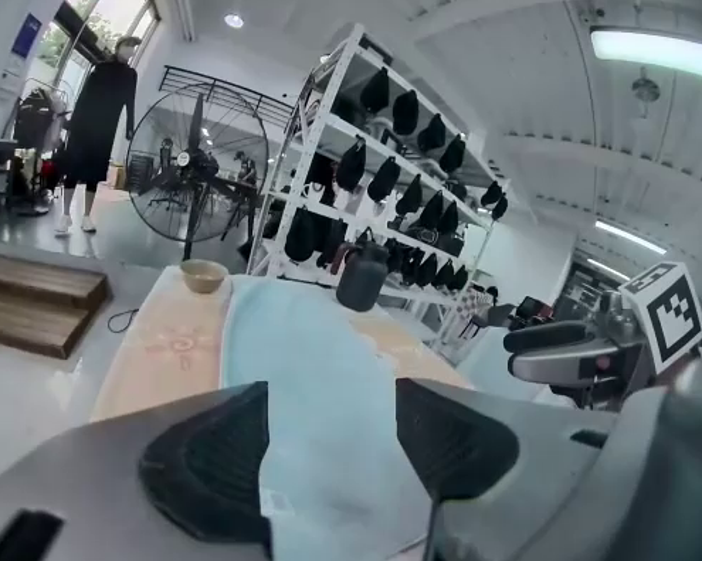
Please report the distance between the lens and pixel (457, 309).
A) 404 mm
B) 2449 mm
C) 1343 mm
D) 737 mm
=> B) 2449 mm
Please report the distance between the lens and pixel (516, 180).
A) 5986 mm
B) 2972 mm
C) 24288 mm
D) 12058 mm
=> B) 2972 mm
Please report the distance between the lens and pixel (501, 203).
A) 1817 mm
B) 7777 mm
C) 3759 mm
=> A) 1817 mm
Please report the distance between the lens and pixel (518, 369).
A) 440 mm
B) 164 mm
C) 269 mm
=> B) 164 mm
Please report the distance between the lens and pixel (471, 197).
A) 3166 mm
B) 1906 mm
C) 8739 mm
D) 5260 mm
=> B) 1906 mm
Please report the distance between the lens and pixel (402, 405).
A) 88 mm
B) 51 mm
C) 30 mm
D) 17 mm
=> A) 88 mm
